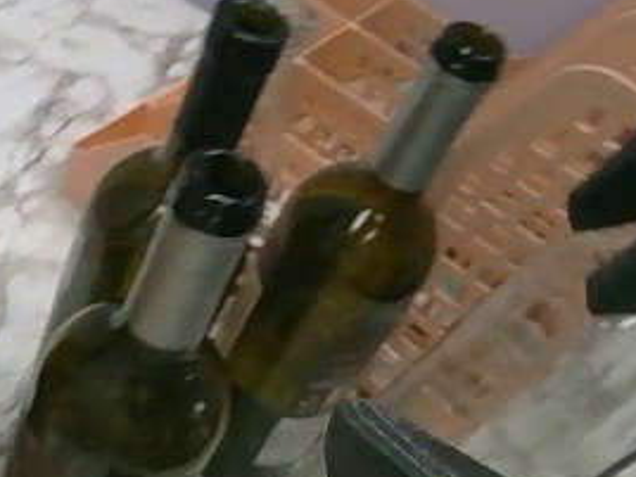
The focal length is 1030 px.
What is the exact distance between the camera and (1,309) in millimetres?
608

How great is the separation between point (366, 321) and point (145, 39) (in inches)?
18.07

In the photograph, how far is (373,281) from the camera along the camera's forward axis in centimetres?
47.5

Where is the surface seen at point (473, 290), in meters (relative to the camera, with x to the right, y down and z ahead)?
(0.077, 0.028, 0.570)

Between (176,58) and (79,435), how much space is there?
1.817 feet

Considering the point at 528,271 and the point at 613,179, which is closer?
the point at 613,179

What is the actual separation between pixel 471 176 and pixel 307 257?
4.36 inches

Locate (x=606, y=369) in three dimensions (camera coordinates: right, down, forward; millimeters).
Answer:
(198, 94, 790)

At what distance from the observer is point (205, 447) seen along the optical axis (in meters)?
0.376

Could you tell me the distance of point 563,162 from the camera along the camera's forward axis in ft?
1.686

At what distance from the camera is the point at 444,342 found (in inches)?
23.39

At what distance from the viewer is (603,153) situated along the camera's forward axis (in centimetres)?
50.2

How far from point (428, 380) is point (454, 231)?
0.331 ft

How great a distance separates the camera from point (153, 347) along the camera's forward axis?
13.63 inches

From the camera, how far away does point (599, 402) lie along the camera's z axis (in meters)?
0.762

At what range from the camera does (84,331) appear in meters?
0.359

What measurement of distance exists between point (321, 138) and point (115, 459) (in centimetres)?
44.5

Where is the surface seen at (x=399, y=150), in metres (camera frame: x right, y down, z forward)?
(0.031, -0.036, 0.449)

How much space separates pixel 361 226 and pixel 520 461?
0.292 meters
